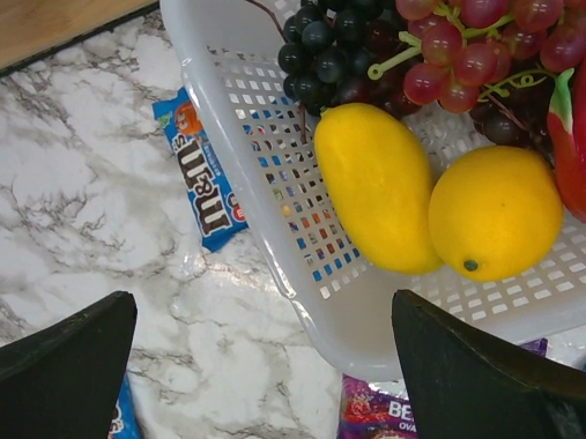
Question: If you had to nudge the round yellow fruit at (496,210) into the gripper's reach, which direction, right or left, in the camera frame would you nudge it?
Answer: left

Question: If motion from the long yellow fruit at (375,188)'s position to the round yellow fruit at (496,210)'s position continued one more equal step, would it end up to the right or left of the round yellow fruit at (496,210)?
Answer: right

